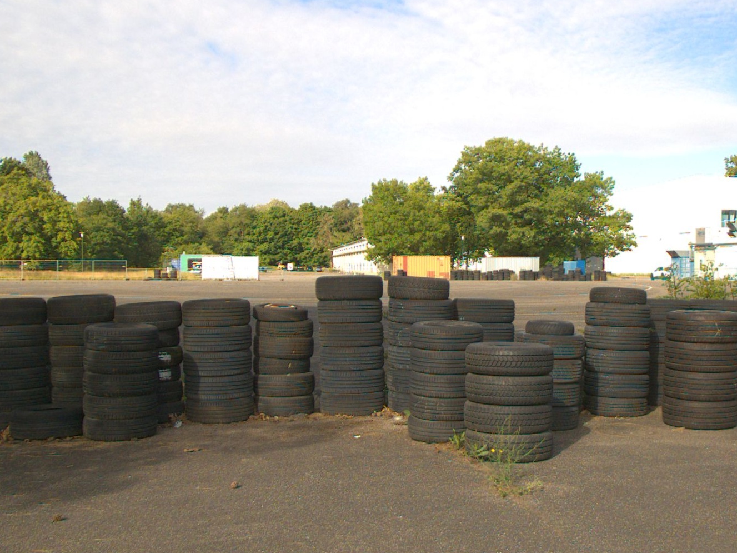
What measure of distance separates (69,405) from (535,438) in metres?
4.39

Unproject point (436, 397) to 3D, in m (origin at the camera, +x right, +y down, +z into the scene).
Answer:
(0.56, 0.94, 7.30)

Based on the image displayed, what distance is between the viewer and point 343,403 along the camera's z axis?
8.70 meters

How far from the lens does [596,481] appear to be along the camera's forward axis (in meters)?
6.04

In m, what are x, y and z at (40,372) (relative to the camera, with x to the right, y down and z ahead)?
(-3.02, 0.84, 8.42)

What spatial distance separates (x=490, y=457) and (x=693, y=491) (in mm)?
1411

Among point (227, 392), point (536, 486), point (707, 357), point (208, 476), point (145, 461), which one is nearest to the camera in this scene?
point (536, 486)

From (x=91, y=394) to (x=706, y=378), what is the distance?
5.41 m

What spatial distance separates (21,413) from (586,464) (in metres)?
4.81

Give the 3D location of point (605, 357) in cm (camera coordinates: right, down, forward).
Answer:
(232, 76, 868)

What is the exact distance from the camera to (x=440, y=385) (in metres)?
7.30

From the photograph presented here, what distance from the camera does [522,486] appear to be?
19.2 ft

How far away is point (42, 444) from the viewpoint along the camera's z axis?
776 centimetres

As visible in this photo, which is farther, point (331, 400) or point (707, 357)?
point (331, 400)

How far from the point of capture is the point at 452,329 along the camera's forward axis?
7.28 m

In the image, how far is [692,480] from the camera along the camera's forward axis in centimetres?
608

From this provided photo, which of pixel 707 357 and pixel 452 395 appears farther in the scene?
pixel 707 357

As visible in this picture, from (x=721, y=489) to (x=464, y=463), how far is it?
1791 mm

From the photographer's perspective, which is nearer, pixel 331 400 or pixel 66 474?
pixel 66 474

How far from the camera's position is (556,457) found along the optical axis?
6798mm

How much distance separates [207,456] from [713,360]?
451cm

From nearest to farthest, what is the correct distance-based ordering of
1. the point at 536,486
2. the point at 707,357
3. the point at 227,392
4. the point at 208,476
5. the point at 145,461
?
1. the point at 536,486
2. the point at 208,476
3. the point at 145,461
4. the point at 707,357
5. the point at 227,392

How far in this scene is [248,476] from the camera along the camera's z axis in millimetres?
6396
